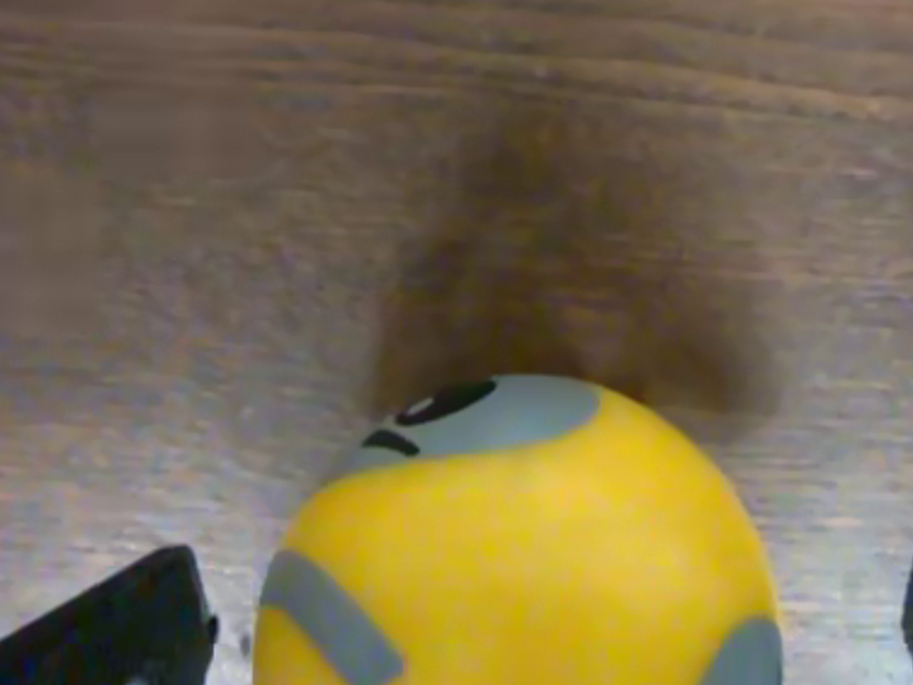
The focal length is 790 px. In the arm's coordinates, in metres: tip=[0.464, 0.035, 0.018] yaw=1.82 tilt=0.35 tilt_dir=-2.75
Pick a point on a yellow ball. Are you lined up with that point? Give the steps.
Yellow ball: at (513, 572)
Spot straight below the gripper: (559, 585)
Error right in the image ≈ -0.003 m
Error up in the image ≈ 0.012 m
Image right, in the arm's axes = (cos(yaw), sin(yaw)) = (cos(1.82), sin(1.82)) = (-0.247, 0.969)
Image up, in the arm's axes = (-sin(yaw), cos(yaw)) = (-0.969, -0.247)
Move = error right * image right + error up * image up = -0.003 * (-0.247, 0.969) + 0.012 * (-0.969, -0.247) = (-0.011, -0.006) m
Target = tip + move = (0.464, 0.035) + (-0.011, -0.006) = (0.453, 0.029) m
Distance to move = sqrt((-0.011)^2 + (-0.006)^2) = 0.013 m
Lined up (within 0.02 m)? 0.013 < 0.02, so yes
